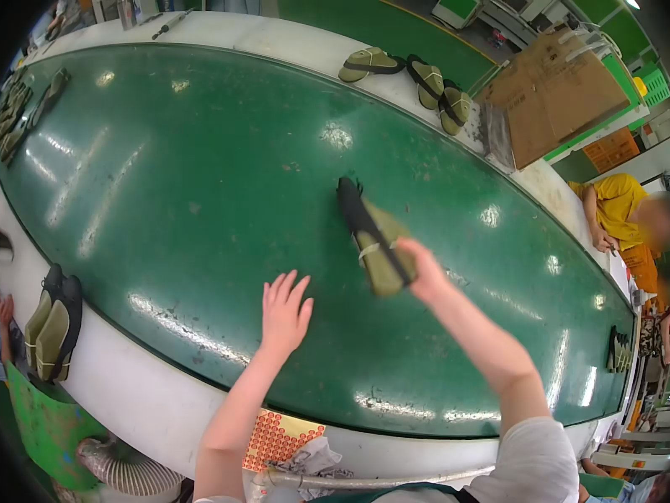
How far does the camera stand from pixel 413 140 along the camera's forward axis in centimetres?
67.1

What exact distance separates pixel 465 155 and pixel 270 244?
2.117 feet

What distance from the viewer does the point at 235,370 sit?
443 mm

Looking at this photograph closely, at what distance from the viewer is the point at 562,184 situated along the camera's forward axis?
748 millimetres

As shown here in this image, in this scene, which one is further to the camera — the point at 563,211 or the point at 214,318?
the point at 563,211

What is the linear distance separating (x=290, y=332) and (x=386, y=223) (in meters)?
0.253

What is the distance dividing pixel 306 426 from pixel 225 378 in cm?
18.3

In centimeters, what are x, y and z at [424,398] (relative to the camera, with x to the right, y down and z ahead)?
(20.6, 34.7, 50.6)

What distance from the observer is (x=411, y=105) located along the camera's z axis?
0.646 m

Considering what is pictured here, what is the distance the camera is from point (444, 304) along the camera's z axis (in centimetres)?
37.8

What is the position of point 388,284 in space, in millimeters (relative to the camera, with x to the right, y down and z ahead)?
(88, 55, 417)

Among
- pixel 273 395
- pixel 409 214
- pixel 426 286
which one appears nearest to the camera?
pixel 426 286

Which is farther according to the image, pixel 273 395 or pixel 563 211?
pixel 563 211

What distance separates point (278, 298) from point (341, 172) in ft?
1.074

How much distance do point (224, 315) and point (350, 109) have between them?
24.31 inches

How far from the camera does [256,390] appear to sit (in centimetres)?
37.0

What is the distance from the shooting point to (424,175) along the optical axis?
64.3cm

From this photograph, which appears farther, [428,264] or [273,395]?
[273,395]

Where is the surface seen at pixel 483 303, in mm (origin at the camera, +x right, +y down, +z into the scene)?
(400, 141, 603)

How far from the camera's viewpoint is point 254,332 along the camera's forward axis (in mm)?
469

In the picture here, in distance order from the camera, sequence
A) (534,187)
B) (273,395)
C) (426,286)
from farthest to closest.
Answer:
(534,187)
(273,395)
(426,286)

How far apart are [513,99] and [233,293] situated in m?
1.126

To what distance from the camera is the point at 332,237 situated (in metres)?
0.551
